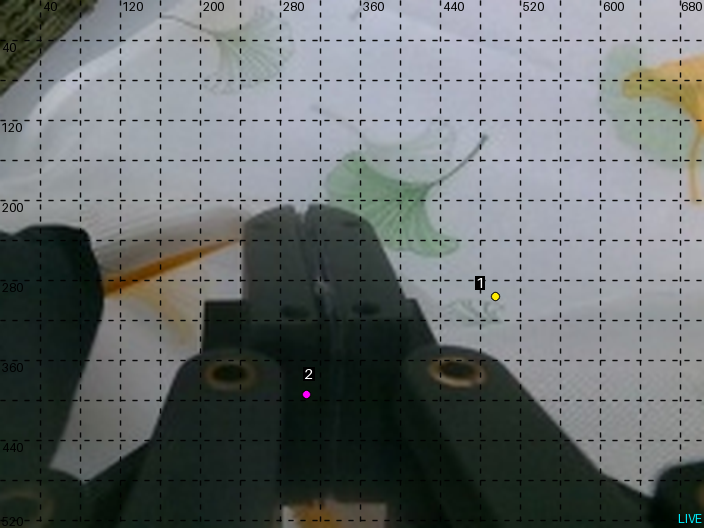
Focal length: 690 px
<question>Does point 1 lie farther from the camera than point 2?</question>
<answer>Yes.</answer>
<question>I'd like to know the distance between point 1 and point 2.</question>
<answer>Close to 150 millimetres.</answer>
